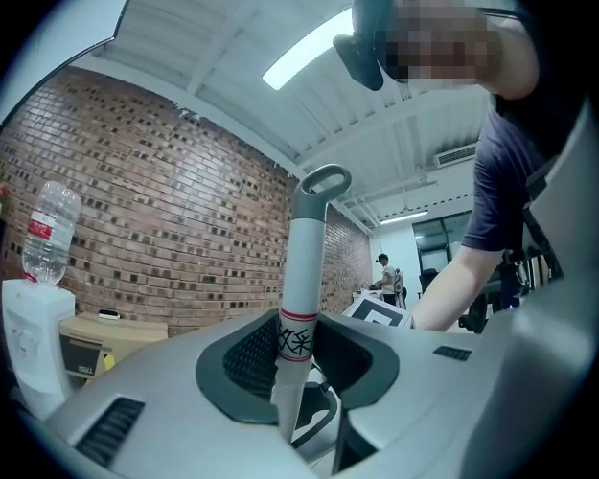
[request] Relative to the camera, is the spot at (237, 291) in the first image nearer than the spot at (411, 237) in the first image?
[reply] yes
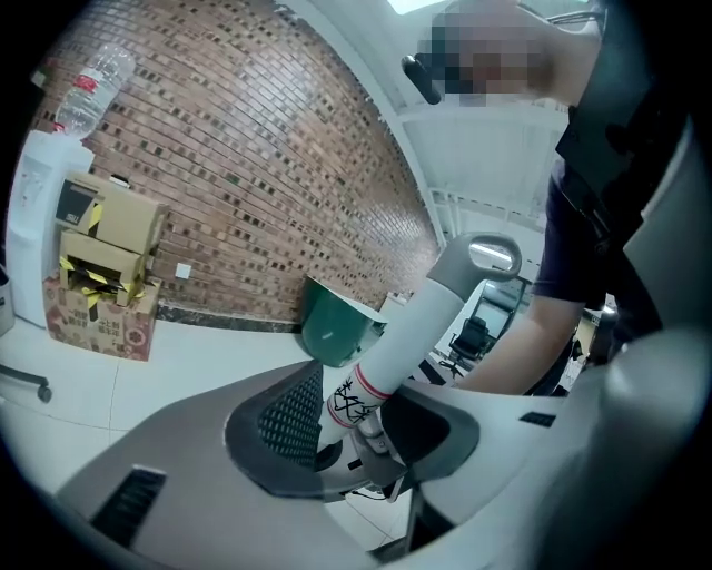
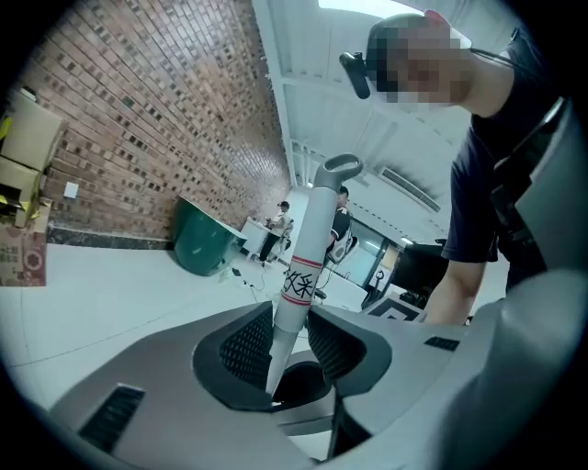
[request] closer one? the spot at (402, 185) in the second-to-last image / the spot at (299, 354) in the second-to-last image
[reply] the spot at (299, 354) in the second-to-last image
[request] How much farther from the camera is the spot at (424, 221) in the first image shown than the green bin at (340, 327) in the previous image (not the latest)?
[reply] 8.1ft
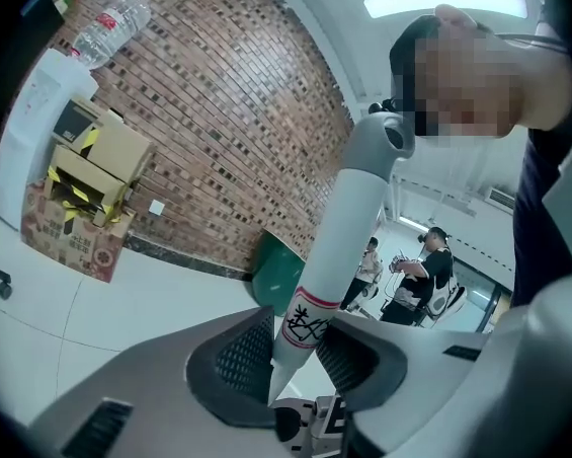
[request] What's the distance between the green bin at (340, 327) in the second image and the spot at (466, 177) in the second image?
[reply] 9.3ft
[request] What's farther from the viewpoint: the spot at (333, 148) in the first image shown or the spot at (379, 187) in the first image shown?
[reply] the spot at (379, 187) in the first image shown
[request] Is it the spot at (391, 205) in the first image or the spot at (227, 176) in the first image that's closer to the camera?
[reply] the spot at (227, 176) in the first image
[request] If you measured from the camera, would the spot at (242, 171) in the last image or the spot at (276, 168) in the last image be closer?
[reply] the spot at (242, 171) in the last image
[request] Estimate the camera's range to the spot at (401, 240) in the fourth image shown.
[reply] 12.2ft
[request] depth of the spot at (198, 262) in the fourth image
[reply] 4.3ft
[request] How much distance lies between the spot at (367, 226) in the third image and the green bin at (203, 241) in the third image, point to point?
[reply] 17.6ft
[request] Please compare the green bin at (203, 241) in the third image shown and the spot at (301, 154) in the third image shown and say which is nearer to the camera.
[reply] the green bin at (203, 241) in the third image shown
